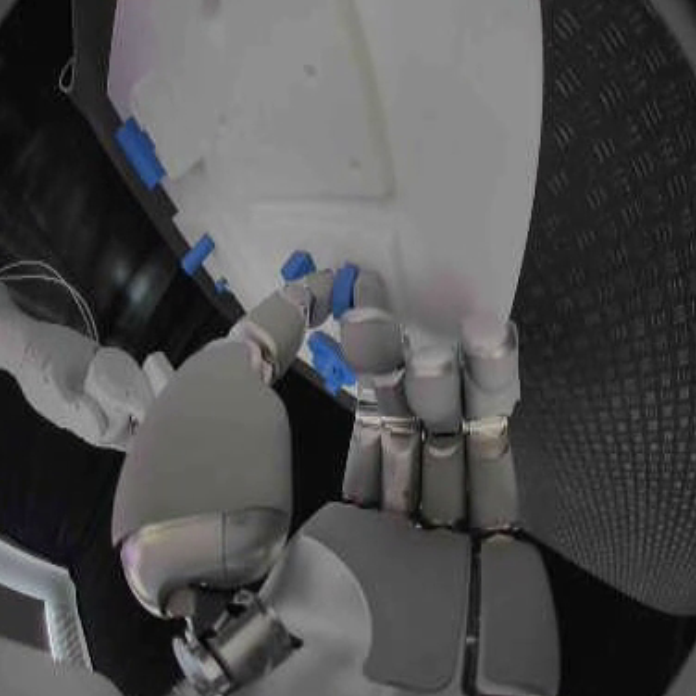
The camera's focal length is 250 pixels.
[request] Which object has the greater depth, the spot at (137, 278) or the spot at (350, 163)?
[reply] The spot at (137, 278)
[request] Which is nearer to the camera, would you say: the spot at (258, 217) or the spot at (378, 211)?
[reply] The spot at (378, 211)
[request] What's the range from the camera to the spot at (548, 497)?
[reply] 0.165m
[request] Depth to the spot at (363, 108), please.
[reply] 0.067m
